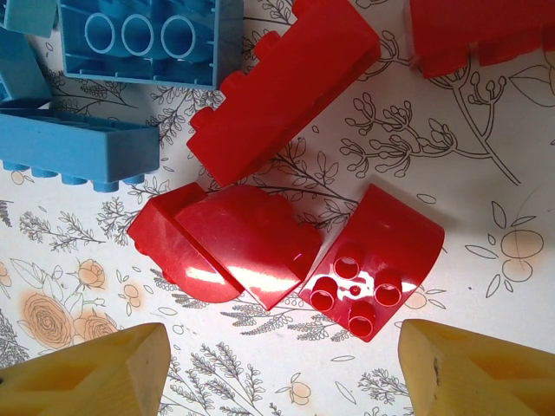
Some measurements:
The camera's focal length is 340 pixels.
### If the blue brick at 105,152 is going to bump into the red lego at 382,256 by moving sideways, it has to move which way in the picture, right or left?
right

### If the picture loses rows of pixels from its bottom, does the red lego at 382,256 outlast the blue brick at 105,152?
no

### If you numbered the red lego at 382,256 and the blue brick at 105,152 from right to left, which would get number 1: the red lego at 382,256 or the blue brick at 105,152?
the red lego

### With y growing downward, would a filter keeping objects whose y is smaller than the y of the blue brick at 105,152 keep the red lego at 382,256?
no

